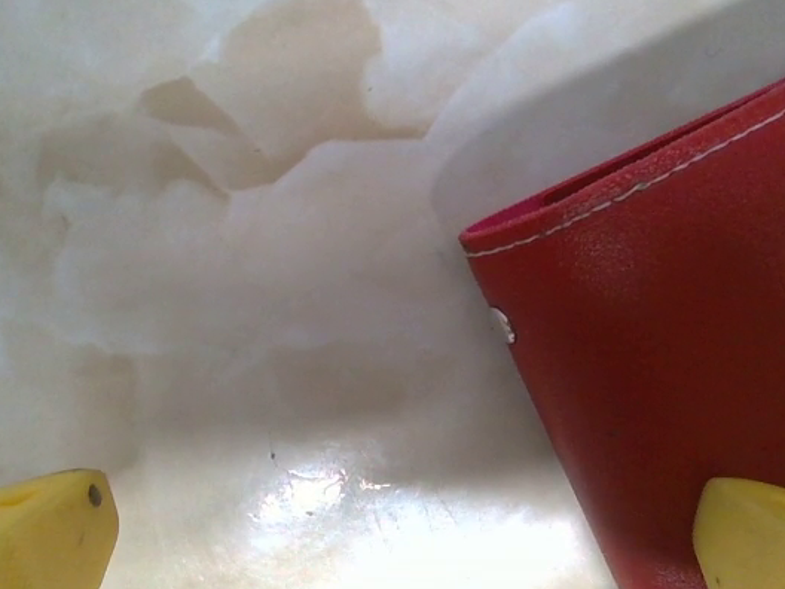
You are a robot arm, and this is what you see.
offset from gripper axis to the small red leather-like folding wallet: 4.2 cm right / 3.4 cm up
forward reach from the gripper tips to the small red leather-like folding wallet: 0.8 cm
